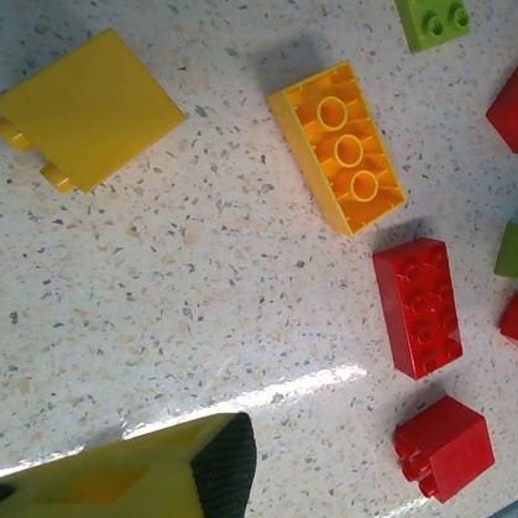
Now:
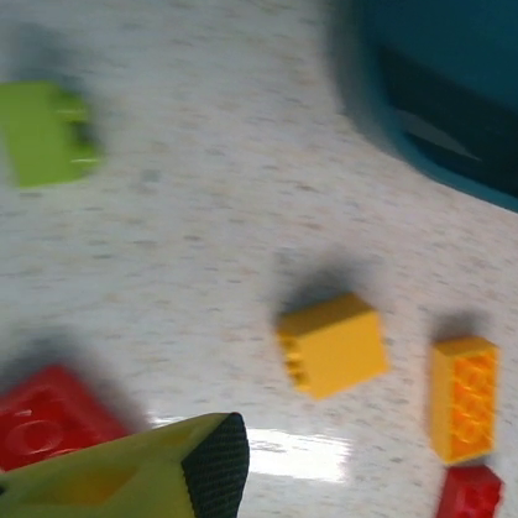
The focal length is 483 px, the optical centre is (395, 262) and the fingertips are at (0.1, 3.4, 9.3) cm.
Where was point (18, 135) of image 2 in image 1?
out of view
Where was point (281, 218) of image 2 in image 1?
out of view
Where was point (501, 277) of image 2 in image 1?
out of view
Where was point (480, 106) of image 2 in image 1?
out of view
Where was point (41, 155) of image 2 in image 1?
out of view
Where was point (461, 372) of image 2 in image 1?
[313, 110]
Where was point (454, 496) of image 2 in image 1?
[395, 283]
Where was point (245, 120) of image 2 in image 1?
out of view
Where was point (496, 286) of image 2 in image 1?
out of view
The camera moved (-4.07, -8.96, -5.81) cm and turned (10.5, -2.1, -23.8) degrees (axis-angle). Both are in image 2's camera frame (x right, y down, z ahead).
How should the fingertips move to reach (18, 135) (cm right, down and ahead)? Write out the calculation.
Same point in image 1: out of view, so can't triangulate
Depth by eye ≈ 14.6 cm
Right of the camera ≈ -11.6 cm
Down from the camera ≈ -3.9 cm
From the fingertips = (right, down, depth) − fingertips = (-11.6, -3.9, 14.6) − (0.1, 3.4, 9.3) = (-11.7, -7.3, 5.3) cm
Between the fingers? no
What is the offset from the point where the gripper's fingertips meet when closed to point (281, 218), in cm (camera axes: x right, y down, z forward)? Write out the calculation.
Same point in image 1: out of view, so can't triangulate
Depth by eye ≈ 21.7 cm
Right of the camera = (x − centre x) × depth ÷ focal length = (281 − 395) × 21.7 ÷ 483 = -5.1 cm
Down from the camera = (y − centre y) × depth ÷ focal length = (218 − 262) × 21.7 ÷ 483 = -2.0 cm
From the fingertips = (right, down, depth) − fingertips = (-5.1, -2.0, 21.7) − (0.1, 3.4, 9.3) = (-5.2, -5.4, 12.4) cm
Between the fingers? no
